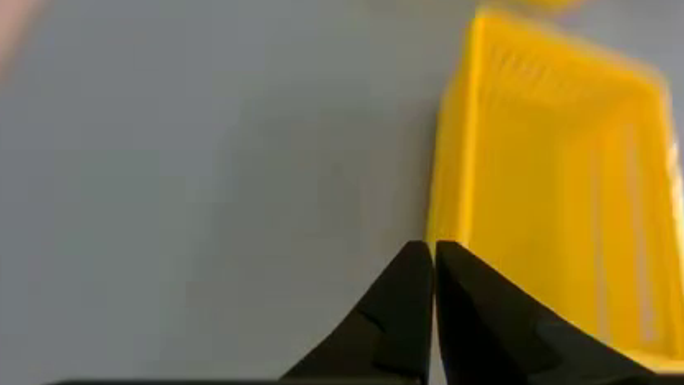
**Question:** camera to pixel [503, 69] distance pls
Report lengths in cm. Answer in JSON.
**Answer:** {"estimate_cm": 25.6}

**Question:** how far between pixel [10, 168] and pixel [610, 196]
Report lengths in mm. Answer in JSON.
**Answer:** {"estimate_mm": 268}

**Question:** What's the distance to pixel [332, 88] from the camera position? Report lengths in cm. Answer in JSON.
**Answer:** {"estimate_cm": 27.1}

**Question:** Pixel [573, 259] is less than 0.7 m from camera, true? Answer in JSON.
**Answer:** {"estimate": true}

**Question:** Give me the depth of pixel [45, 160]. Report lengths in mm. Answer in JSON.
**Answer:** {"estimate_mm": 222}

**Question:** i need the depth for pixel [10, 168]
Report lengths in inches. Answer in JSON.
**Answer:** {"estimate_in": 8.5}

